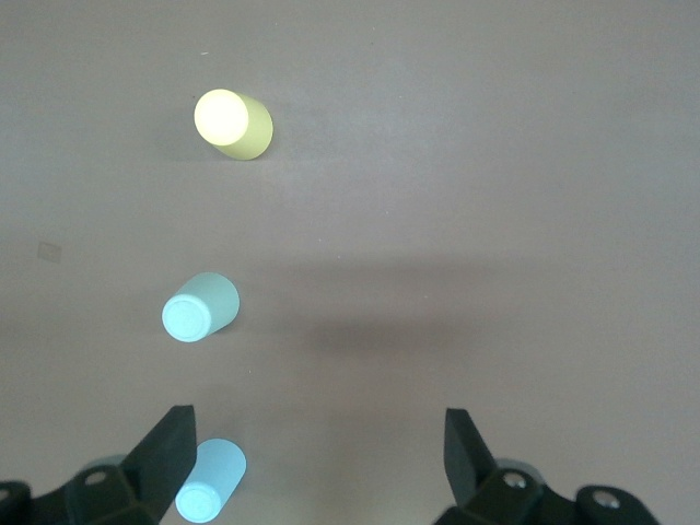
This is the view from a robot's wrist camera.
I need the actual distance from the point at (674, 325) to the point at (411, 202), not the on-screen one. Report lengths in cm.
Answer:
38.2 cm
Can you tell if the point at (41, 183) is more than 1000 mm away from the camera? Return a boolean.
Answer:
false
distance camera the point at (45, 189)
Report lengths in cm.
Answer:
53.3 cm
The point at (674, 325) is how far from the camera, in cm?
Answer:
54.9 cm
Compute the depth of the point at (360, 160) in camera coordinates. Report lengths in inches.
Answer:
20.5 in
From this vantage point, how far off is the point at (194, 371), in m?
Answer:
0.573 m
